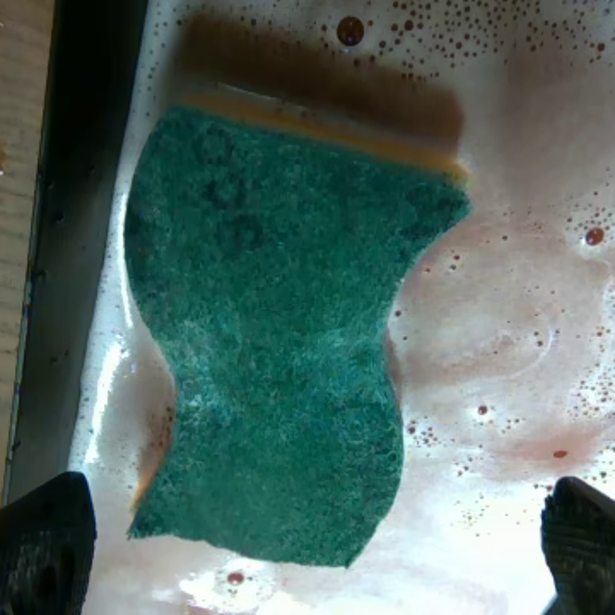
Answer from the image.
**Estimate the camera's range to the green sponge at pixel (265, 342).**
It's 13.5 centimetres away.

